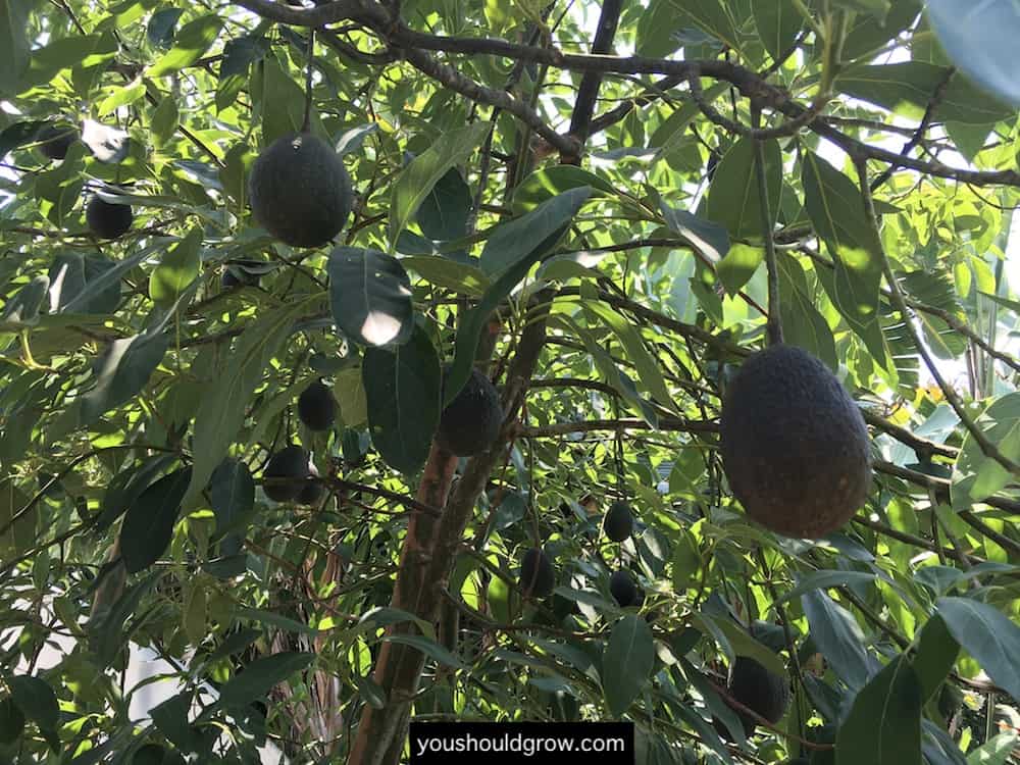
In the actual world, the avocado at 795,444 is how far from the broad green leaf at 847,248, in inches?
7.6

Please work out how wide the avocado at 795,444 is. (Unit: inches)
3.0

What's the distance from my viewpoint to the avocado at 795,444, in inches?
28.2

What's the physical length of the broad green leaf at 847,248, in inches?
5.4

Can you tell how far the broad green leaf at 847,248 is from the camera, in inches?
33.8

